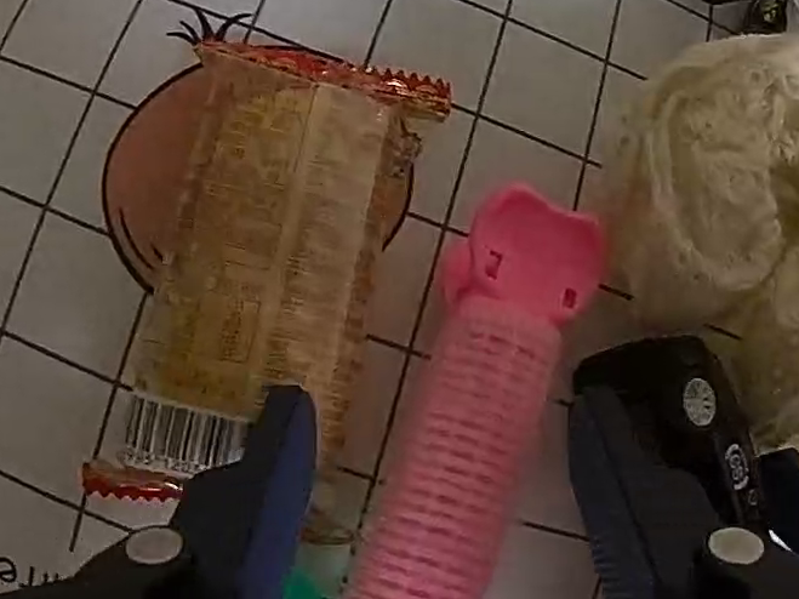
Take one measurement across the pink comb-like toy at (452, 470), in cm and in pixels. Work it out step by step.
True size ≈ 2.3 cm
Edges: (391, 449), (515, 492)
Size in the image = √((515 − 391)² + (492 − 449)²) = 131 px
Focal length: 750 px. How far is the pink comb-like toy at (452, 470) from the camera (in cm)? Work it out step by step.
Depth = focal length × true size ÷ size in the image = 750 × 2.3 ÷ 131 = 13.2 cm
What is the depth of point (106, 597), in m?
0.07
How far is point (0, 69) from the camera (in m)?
0.15
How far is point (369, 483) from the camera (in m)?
0.15
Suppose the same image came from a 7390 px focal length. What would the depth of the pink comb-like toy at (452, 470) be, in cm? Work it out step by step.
Depth = focal length × true size ÷ size in the image = 7390 × 2.3 ÷ 131 = 129.7 cm
